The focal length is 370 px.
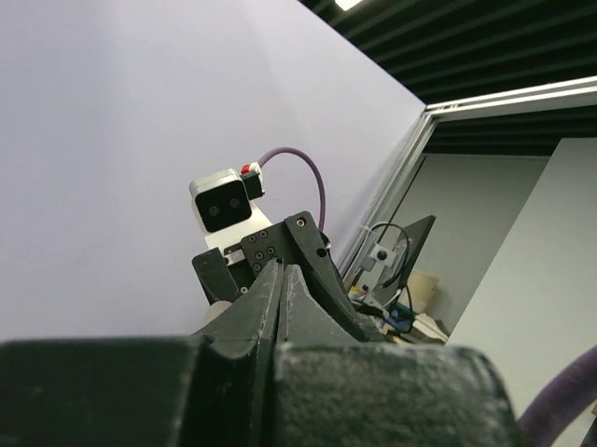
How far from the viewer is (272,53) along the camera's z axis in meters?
0.745

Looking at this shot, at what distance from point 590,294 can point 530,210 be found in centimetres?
79.0

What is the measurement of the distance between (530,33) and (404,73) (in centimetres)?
118.6

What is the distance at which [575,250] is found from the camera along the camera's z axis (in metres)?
2.416

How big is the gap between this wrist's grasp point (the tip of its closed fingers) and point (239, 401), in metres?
0.095

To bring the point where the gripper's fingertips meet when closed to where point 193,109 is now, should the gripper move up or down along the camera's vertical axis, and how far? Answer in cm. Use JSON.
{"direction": "up", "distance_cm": 24.6}

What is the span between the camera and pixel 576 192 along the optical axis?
2.594 meters

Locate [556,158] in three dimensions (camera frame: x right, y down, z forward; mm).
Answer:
(2031, -540, 2833)

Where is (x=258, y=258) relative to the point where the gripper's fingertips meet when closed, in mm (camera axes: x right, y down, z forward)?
(-24, 7, 137)

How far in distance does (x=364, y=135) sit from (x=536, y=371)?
2255mm

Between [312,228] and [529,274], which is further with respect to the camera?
[529,274]

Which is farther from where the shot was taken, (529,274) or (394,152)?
(529,274)

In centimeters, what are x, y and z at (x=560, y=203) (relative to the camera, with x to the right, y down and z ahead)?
(192.4, -17.7, 264.7)

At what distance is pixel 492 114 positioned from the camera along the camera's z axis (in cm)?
71.2

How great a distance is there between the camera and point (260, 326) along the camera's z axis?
0.083 meters

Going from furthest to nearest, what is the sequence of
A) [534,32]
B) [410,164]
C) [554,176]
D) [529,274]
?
[554,176] → [529,274] → [534,32] → [410,164]

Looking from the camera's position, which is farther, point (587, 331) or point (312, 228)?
point (587, 331)

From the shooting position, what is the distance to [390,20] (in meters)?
2.564

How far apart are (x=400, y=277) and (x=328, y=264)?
1.687ft

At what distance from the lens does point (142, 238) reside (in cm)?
70.9

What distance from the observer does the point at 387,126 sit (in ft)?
2.834

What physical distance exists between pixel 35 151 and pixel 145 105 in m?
0.200

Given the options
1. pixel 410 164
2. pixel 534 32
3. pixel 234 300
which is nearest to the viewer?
pixel 234 300

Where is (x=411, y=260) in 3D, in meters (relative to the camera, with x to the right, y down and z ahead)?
(0.226, 0.064, 0.718)

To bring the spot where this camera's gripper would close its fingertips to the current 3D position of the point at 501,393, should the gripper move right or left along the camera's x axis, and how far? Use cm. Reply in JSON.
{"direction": "right", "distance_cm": 2.3}

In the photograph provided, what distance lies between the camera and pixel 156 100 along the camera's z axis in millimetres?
680

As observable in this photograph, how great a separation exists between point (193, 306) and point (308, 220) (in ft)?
1.819
